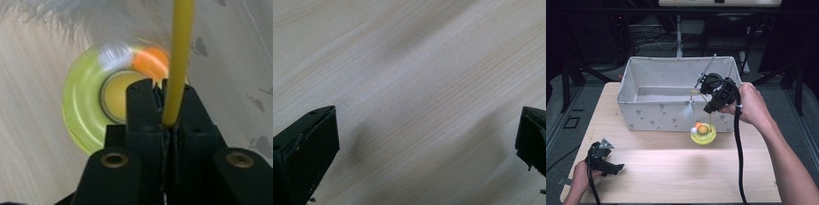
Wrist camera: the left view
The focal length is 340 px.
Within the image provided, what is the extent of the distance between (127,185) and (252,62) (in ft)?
0.595

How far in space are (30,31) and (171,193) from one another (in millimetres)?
312

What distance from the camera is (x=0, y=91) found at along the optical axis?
0.352m

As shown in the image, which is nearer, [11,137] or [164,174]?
[164,174]

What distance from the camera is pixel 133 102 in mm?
102

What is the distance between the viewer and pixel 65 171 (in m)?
0.362

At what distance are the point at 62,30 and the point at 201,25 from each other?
0.518 feet

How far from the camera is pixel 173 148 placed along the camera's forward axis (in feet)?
0.281

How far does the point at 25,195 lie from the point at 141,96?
0.292 metres

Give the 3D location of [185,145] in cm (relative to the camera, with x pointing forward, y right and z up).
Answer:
(8.1, 1.2, -1.0)

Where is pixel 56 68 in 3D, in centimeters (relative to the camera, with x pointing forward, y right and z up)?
(35.9, -8.7, 3.7)

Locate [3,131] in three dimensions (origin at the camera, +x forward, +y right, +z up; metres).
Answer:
(0.353, -0.141, -0.031)

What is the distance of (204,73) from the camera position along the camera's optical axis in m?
0.313

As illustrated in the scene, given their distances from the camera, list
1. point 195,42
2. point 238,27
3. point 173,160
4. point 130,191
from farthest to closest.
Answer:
point 195,42 → point 238,27 → point 173,160 → point 130,191

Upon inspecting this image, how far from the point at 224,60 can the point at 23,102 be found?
0.213m

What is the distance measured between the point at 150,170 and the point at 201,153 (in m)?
0.013

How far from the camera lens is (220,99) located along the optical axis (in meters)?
0.307

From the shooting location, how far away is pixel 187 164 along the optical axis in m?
0.082

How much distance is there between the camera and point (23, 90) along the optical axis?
1.165 ft

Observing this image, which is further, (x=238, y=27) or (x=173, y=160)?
(x=238, y=27)

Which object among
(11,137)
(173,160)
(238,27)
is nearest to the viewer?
(173,160)

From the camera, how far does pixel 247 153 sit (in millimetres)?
77

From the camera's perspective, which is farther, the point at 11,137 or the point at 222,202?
the point at 11,137
